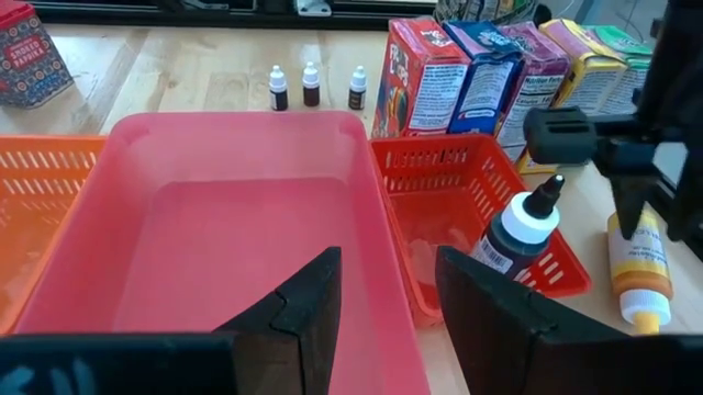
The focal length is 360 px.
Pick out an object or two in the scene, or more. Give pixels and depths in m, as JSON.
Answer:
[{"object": "dark dropper bottle", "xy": [516, 237], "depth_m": 0.200}, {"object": "big pink tray", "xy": [209, 252], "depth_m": 0.272}]

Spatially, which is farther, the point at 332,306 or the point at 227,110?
the point at 227,110

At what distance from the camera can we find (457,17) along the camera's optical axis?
41.1cm

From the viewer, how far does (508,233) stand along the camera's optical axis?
0.205m

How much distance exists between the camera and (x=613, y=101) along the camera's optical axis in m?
0.306

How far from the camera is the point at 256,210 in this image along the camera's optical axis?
303mm

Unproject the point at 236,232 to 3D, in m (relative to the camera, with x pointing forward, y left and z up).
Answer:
(0.287, 0.095, -0.026)

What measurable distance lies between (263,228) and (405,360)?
0.522 feet

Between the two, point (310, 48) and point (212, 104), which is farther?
point (310, 48)

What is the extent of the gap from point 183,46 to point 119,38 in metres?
0.087

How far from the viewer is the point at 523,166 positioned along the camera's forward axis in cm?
35.3

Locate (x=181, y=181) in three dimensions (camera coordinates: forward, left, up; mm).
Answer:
(315, 153, 16)

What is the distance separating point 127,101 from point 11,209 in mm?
158

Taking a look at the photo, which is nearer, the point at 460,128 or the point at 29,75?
the point at 460,128

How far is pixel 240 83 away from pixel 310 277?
400 millimetres

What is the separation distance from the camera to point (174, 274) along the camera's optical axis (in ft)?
0.844

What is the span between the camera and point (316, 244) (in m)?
0.286

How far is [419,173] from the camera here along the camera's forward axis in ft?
1.042
